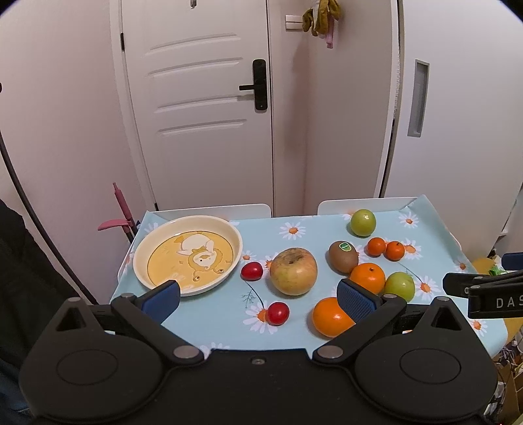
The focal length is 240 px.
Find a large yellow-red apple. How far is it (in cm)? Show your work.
Pixel: (295, 267)
Opposite edges: (293, 247), (293, 295)
Span in pixels = 295 - 247 = 48 px
Real span ≈ 7.2 cm
Distance = focal length × real span / span in pixels = 240 × 7.2 / 48 = 36.0 cm
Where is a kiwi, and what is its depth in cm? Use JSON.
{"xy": [344, 257], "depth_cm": 38.6}
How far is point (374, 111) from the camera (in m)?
0.517
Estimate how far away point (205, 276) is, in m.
0.400
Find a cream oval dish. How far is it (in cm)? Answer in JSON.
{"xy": [195, 251], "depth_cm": 44.9}
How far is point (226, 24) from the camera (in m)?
0.880
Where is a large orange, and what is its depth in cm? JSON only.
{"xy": [367, 275], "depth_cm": 33.9}
